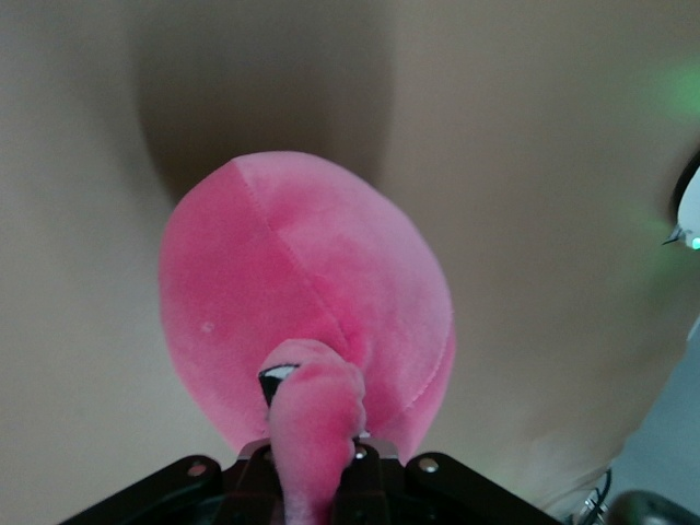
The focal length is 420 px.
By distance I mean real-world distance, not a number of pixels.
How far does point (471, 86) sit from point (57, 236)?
0.970 ft

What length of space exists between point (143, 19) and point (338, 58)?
0.359ft

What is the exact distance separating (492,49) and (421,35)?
0.200 ft

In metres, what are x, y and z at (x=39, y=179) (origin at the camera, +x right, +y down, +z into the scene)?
(-0.175, -0.047, 0.234)

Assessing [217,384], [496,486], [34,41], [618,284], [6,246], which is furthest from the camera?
[618,284]

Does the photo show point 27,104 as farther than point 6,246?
No

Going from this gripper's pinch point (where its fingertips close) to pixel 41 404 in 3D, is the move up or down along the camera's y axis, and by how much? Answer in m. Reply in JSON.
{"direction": "down", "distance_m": 0.043}

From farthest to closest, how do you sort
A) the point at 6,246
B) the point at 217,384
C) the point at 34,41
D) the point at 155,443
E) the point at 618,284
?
the point at 618,284 > the point at 155,443 > the point at 6,246 > the point at 34,41 > the point at 217,384

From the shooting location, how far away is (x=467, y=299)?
0.443m

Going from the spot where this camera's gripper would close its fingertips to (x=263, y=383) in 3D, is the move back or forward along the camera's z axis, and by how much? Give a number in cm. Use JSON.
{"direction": "back", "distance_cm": 4.0}

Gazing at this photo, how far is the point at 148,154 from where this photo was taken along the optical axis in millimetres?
249

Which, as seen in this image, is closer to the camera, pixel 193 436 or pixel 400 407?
pixel 400 407

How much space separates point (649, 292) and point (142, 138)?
0.665 meters

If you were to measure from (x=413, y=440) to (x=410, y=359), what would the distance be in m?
0.031

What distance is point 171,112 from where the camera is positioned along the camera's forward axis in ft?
0.795

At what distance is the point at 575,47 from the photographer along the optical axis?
1.079 ft

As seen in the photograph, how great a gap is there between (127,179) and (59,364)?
0.490 ft

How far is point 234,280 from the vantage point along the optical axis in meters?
0.151

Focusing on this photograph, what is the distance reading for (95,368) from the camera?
0.311 metres

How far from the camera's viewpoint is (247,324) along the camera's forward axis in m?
0.146

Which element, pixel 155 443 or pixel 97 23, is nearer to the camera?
pixel 97 23

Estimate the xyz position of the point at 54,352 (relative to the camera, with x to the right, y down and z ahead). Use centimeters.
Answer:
(-20.8, 6.2, 29.2)

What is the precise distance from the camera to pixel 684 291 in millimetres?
648

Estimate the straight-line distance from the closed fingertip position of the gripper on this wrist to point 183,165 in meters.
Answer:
0.181

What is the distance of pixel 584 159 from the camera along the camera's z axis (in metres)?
0.400

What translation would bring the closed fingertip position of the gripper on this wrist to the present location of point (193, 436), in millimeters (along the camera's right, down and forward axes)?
(-137, 100, 225)

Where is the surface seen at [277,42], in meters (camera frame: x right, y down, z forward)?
(-0.044, -0.129, 0.245)
